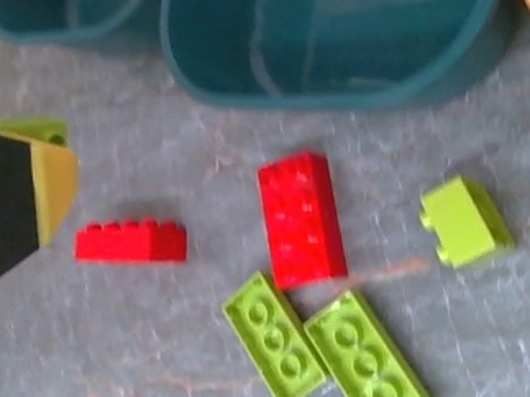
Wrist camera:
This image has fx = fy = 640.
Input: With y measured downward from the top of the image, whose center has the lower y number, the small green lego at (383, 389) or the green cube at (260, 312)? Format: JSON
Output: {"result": "the green cube"}
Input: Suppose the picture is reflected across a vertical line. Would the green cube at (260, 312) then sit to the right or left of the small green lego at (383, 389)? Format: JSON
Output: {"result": "right"}
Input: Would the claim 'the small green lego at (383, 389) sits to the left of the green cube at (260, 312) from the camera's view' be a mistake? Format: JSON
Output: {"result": "yes"}
